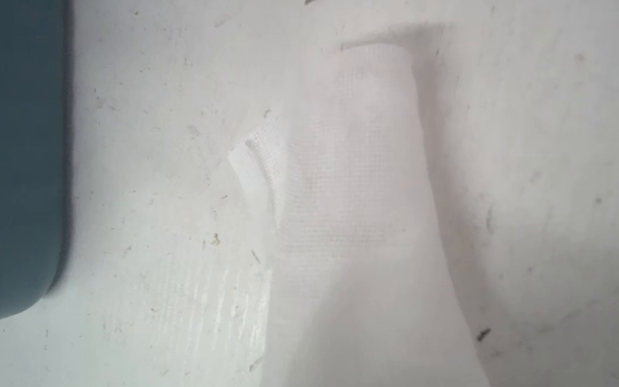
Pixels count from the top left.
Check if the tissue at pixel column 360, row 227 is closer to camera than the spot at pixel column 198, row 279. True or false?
true
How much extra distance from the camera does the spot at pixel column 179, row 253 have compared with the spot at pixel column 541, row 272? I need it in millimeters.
50
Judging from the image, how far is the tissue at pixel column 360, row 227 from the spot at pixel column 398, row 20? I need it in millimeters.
47
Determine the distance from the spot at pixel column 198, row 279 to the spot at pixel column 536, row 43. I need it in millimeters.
109
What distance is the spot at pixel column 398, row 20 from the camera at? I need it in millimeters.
92
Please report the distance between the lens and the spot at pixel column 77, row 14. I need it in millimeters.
156
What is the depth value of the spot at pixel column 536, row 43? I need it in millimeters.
79
